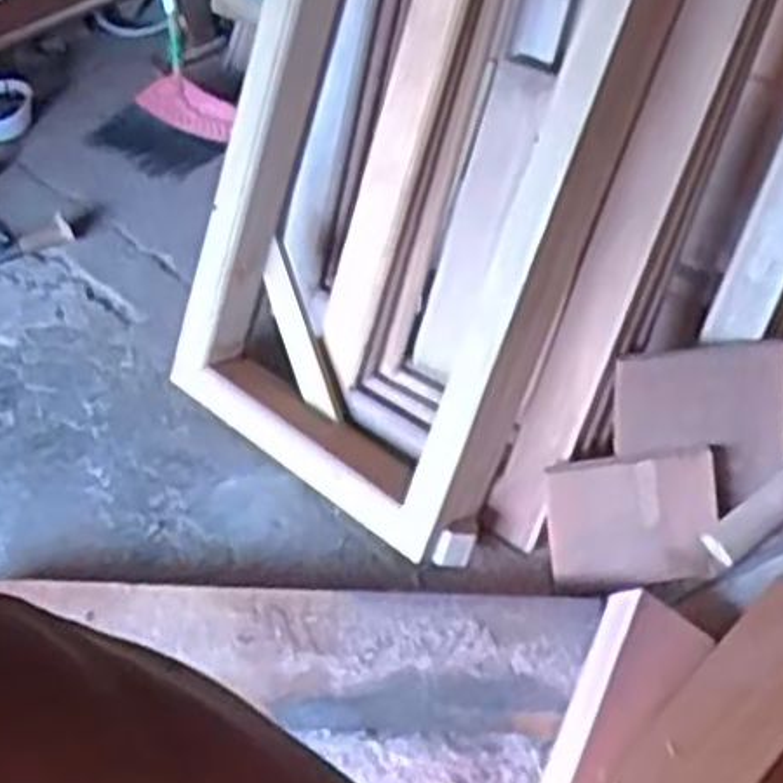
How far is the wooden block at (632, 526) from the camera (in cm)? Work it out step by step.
Endpoints: (544, 511), (718, 511)
True size ≈ 21.6 cm
Apparent size = 718 - 544 = 174 px
Focal length ≈ 1170 px
Distance = focal length × true size / apparent size = 1170 × 21.6 / 174 = 145.2 cm
